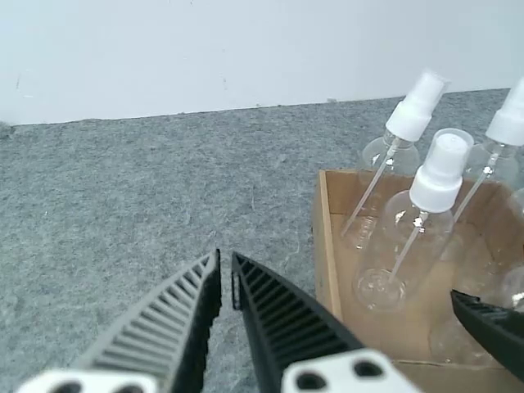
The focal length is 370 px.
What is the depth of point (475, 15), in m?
0.50
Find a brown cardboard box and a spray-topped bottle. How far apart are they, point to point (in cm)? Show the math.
Brown cardboard box: pixel (399, 335), depth ≈ 30.1 cm
Spray-topped bottle: pixel (412, 120), depth ≈ 27.3 cm
Difference in the image plane ≈ 16.8 cm
Depth difference = 30.1 - 27.3 = 2.8 cm
Straight-line distance = sqrt(difference in the image plane^2 + depth difference^2) = sqrt(16.8^2 + 2.8^2) = 17.0 cm
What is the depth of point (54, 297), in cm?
32.4
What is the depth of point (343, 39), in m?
0.51
